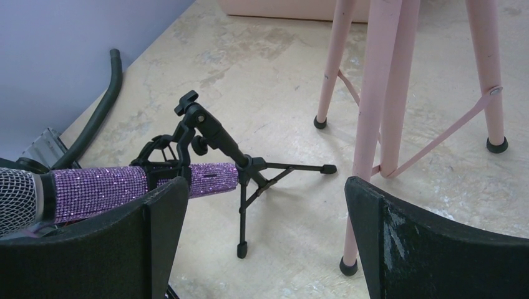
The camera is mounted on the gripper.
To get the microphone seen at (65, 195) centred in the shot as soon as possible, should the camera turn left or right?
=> left
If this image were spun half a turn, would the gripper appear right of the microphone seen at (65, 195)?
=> no
